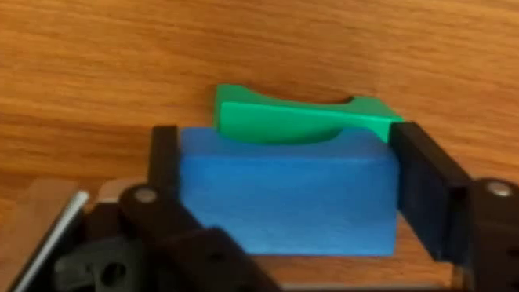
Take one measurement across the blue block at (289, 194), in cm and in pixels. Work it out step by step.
Real size ≈ 3.0 cm
Opposite edges: (289, 145), (289, 254)
Size in the image = 254 - 145 = 109 px
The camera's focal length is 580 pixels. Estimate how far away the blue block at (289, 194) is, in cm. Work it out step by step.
Depth = focal length × real size / size in the image = 580 × 3.0 / 109 = 16.0 cm
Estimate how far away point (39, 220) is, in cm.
11.0
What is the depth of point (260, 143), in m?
0.183
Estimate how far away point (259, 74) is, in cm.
22.6
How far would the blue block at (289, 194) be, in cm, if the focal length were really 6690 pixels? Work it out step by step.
Depth = focal length × real size / size in the image = 6690 × 3.0 / 109 = 184.1 cm
